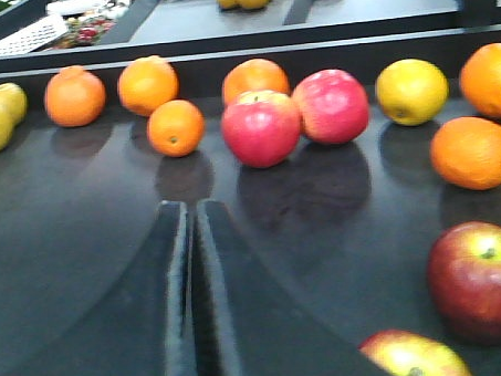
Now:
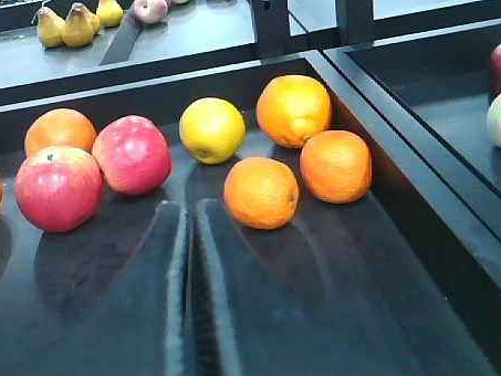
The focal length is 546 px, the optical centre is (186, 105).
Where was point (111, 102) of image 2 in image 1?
[301, 58]
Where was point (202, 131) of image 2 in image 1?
[403, 90]
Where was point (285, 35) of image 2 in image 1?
[492, 6]
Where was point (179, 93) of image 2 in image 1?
[371, 55]
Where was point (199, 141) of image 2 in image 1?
[399, 99]
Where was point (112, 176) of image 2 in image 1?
[311, 123]
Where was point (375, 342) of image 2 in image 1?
out of view
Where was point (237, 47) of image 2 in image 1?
[433, 14]
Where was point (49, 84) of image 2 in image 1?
[235, 39]
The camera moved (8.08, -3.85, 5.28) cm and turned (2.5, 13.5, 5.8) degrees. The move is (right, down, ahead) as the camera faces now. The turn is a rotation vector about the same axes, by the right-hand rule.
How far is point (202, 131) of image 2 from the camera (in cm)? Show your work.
Same point in image 1: (403, 90)
Lens distortion: small
Corrected for the turn = (403, 90) rotated by (-2.5, -13.5, -5.8) degrees = (263, 100)
Disparity in x = 263 - 202 = 61 px
Pixels from centre = 263 - 186 = 77 px
Depth = (focal length * move right - pixels from centre * move ahead) / disparity = (546 * 8.08 - 77 * 5.28) / 61 = (4411.68 - 406.56) / 61 = 4005.12 / 61 = 65.7 cm
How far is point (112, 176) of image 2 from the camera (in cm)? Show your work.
Same point in image 1: (311, 123)
Lens distortion: small
Corrected for the turn = (311, 123) rotated by (-2.5, -13.5, -5.8) degrees = (183, 140)
Disparity in x = 183 - 112 = 71 px
Pixels from centre = 183 - 186 = -3 px
Depth = (focal length * move right - pixels from centre * move ahead) / disparity = (546 * 8.08 - (-3) * 5.28) / 71 = (4411.68 - (-15.84)) / 71 = 4427.52 / 71 = 62.4 cm
